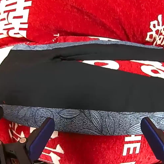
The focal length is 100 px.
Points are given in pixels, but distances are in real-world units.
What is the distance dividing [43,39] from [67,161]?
22.34 inches

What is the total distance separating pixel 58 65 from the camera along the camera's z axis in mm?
304

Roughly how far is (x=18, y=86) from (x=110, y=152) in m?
0.302

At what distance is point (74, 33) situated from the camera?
1.599 ft

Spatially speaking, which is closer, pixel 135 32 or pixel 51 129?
pixel 51 129

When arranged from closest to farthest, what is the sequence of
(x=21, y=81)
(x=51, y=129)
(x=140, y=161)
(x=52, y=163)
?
(x=51, y=129) → (x=140, y=161) → (x=52, y=163) → (x=21, y=81)

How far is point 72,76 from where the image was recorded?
274 millimetres

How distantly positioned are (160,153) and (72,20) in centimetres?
55.3

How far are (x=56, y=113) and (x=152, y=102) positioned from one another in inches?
9.03

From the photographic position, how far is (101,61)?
33.7 cm

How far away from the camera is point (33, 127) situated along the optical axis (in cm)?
21.5

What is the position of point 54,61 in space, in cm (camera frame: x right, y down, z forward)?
(-9.0, -6.4, 31.3)

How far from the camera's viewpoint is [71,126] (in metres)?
0.195

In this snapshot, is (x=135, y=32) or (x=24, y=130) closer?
(x=24, y=130)

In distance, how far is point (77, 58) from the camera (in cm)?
33.1

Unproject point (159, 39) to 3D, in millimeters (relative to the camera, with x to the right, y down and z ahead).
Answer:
(414, -246, 403)

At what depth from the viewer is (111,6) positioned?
37.0 cm

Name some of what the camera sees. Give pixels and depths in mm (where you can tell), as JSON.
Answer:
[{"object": "blue leaf-patterned band", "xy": [93, 121]}, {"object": "red blanket", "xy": [83, 17], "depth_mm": 425}, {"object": "pants", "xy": [83, 83], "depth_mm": 256}]
